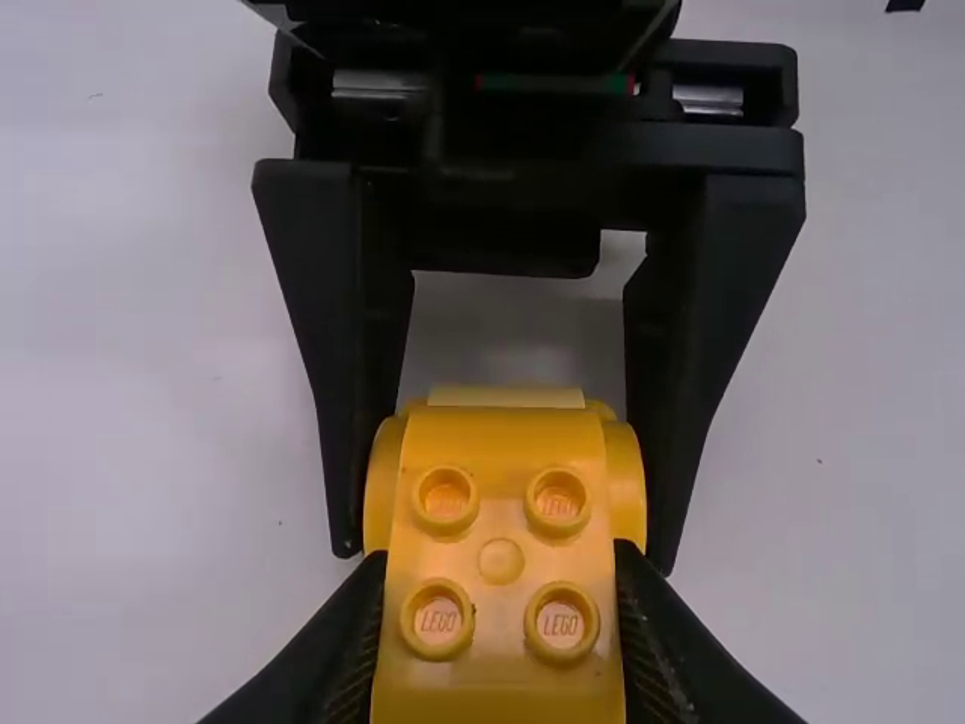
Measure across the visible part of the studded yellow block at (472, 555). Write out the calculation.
Actual span ≈ 3.1 cm
Edges: (389, 555), (612, 555)
Span in pixels = 612 - 389 = 223 px
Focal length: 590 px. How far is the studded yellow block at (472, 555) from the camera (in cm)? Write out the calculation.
Distance from the camera = focal length × actual span / span in pixels = 590 × 3.1 / 223 = 8.2 cm
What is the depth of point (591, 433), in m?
0.10
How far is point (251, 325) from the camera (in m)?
0.17
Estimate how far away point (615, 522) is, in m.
0.09
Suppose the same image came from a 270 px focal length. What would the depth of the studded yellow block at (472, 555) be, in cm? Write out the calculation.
Distance from the camera = focal length × actual span / span in pixels = 270 × 3.1 / 223 = 3.8 cm
